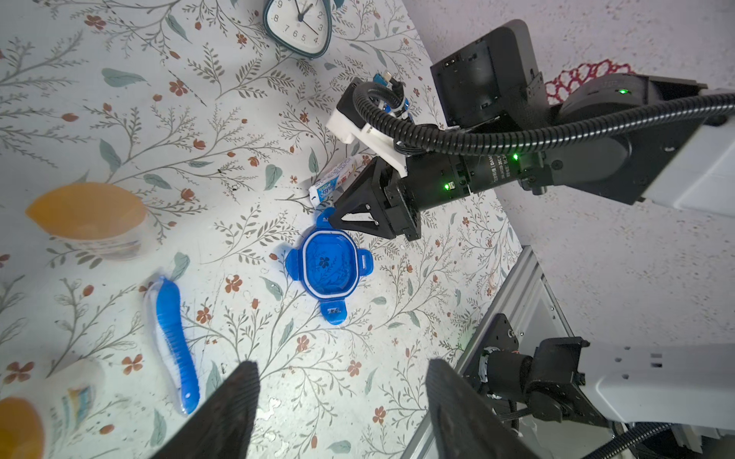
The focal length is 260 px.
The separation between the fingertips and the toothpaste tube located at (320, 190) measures twenty-four centimetres.
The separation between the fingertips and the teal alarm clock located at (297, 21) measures thirty-eight centimetres.
